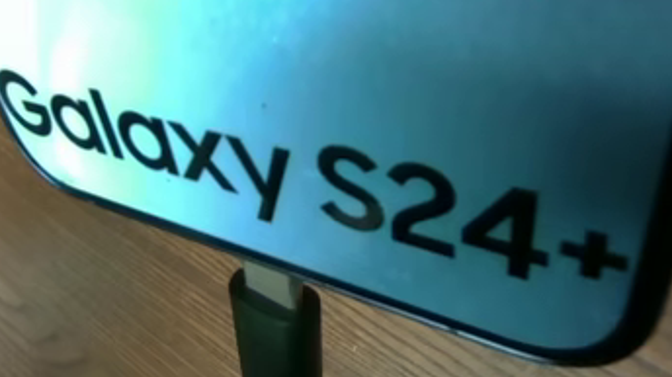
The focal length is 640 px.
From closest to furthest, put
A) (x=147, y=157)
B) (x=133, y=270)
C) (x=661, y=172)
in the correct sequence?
(x=661, y=172) < (x=147, y=157) < (x=133, y=270)

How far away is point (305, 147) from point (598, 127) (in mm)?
22

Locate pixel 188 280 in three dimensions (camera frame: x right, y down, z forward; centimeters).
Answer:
(-8.1, 5.0, 34.2)

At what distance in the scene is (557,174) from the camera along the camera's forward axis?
1.72 inches

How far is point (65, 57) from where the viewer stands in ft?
0.197

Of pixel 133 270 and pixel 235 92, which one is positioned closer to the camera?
pixel 235 92

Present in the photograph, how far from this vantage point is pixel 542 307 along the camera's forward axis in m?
0.050

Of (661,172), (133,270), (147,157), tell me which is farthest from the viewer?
(133,270)

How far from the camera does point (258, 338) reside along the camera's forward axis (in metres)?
0.079

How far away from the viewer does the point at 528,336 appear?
52 mm

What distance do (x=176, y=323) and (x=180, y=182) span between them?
30.2 cm

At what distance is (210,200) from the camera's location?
6.2 cm

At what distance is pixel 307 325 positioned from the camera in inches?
3.15

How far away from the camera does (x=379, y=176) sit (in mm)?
51

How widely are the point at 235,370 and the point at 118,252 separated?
10.5 cm

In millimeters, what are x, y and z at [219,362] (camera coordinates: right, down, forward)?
(-62, 92, 331)

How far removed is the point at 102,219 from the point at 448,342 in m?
0.222

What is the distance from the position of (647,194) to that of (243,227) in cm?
3.6

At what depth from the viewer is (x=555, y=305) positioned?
0.162 ft

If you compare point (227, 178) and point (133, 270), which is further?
point (133, 270)

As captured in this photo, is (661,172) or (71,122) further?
(71,122)

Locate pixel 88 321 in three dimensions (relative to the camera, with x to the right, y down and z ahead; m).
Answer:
(-0.153, 0.082, 0.382)

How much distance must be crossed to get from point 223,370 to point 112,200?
0.912ft
